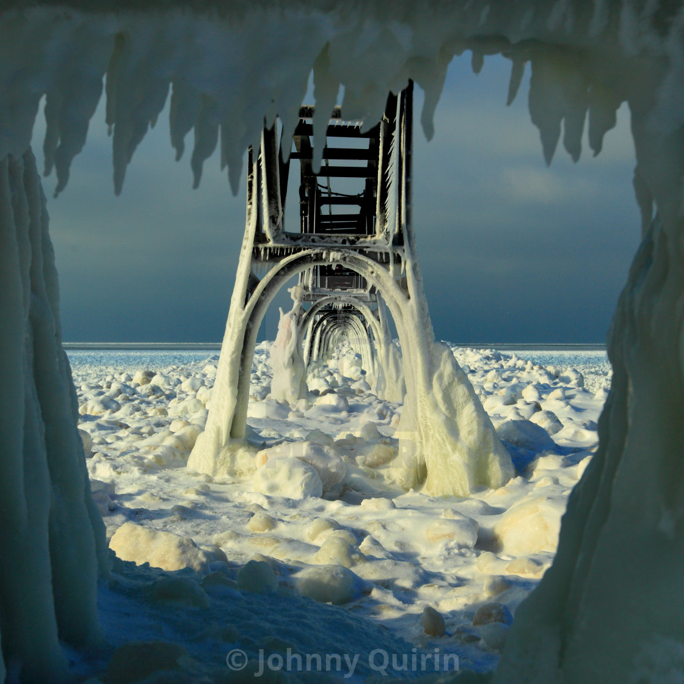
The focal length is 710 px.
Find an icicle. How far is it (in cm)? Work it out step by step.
Location: (204, 138)
Edge pixels: (195, 187), (210, 100)
Apparent span = sqrt((210 - 195)**2 + (187 - 100)**2) = 88 px
Physical span ~ 41.6 cm
Depth = focal length * physical span / apparent span = 710 * 41.6 / 88 = 335.6 cm
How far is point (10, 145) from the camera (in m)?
3.30
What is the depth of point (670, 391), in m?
3.31
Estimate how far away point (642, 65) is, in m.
3.26
